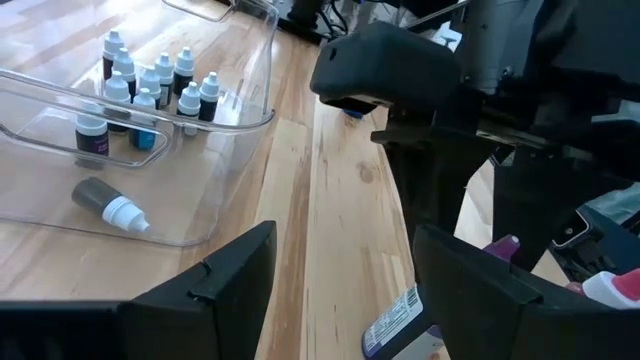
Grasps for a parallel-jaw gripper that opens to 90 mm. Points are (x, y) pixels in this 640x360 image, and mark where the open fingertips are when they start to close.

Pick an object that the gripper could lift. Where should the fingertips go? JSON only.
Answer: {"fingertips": [[84, 237], [138, 200]]}

